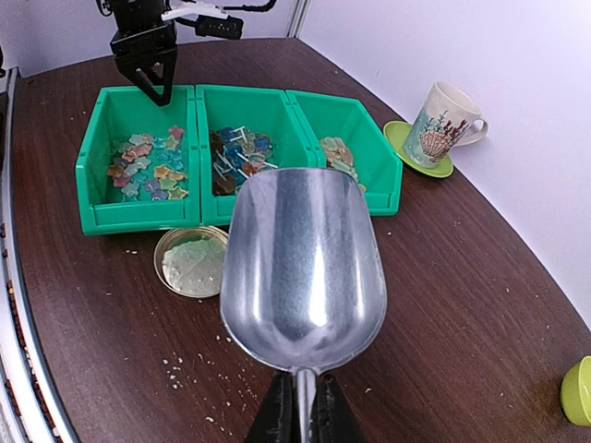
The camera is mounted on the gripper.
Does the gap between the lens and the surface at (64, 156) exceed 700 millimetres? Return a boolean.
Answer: False
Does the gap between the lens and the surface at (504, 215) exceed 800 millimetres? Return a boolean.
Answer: False
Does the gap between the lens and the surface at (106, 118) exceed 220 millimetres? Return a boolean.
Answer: True
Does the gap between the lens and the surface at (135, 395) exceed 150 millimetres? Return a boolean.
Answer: True
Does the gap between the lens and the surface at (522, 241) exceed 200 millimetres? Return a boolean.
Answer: True
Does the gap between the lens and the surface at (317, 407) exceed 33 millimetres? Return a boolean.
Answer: True
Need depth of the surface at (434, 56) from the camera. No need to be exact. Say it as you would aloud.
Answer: Five hundred thirty-eight millimetres
